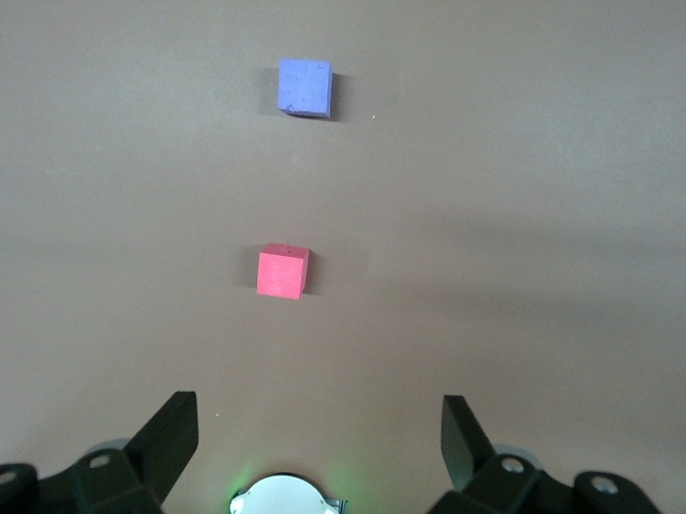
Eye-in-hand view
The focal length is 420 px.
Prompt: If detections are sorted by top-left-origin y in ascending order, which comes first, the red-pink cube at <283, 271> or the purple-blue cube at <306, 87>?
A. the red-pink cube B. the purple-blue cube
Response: B. the purple-blue cube

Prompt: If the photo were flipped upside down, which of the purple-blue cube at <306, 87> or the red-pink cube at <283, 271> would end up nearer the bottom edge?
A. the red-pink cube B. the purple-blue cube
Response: B. the purple-blue cube

